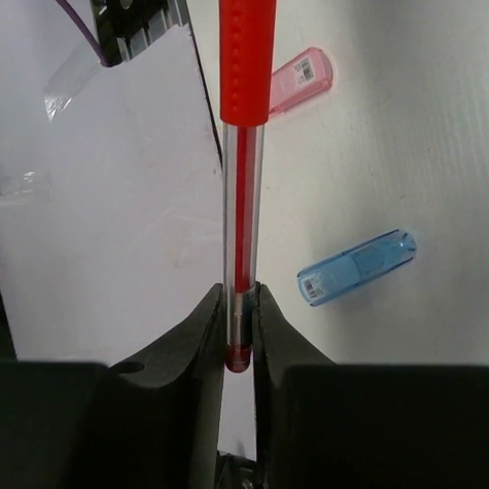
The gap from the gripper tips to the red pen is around 0.10 m.
